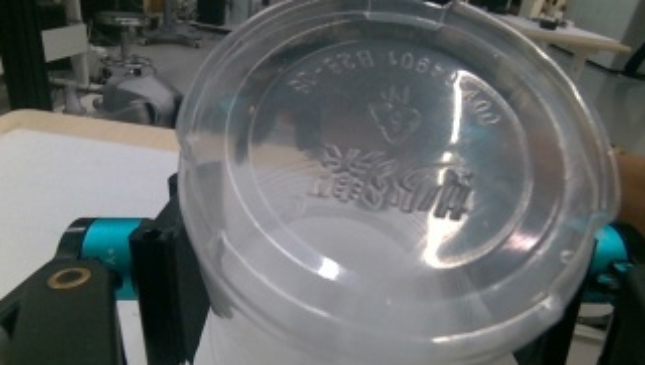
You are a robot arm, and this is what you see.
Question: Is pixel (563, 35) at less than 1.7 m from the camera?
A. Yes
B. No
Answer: B

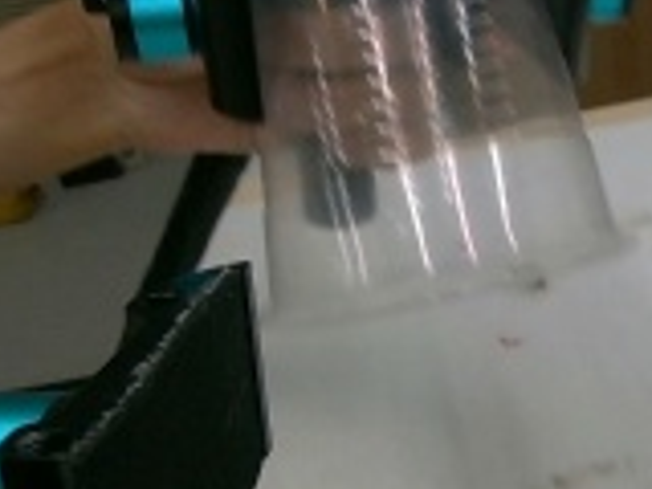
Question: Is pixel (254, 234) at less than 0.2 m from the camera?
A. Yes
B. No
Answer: B

